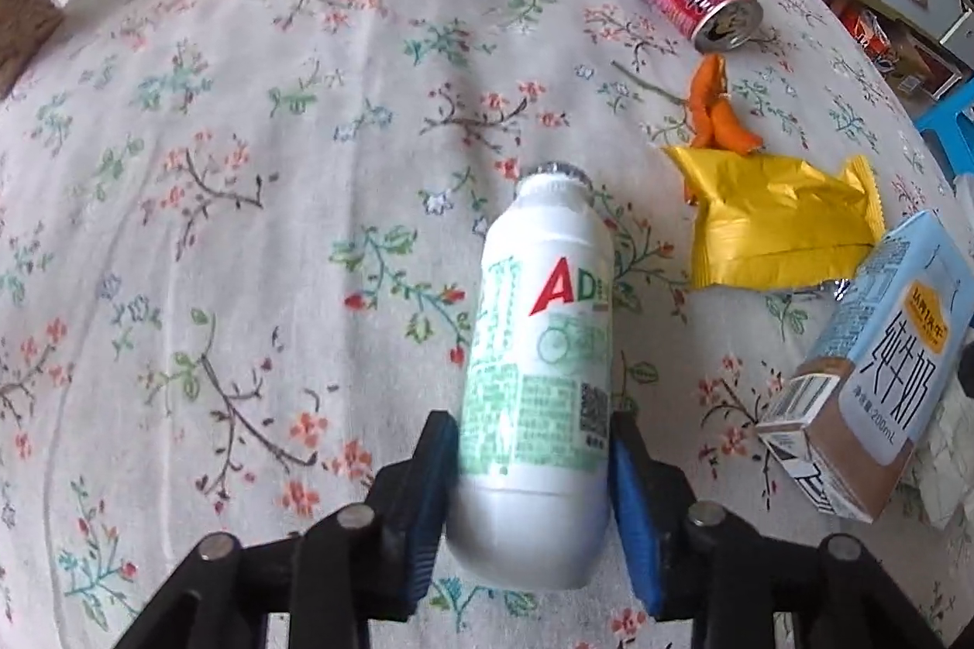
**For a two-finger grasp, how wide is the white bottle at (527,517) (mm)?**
33 millimeters

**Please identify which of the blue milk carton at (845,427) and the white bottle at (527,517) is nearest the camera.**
the white bottle

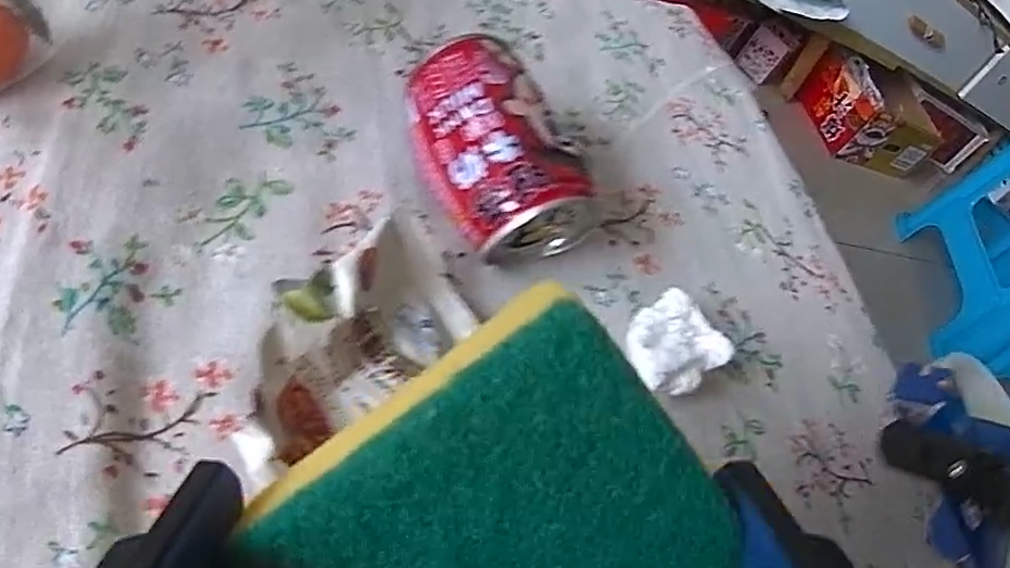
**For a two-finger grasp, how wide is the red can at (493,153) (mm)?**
51 millimeters

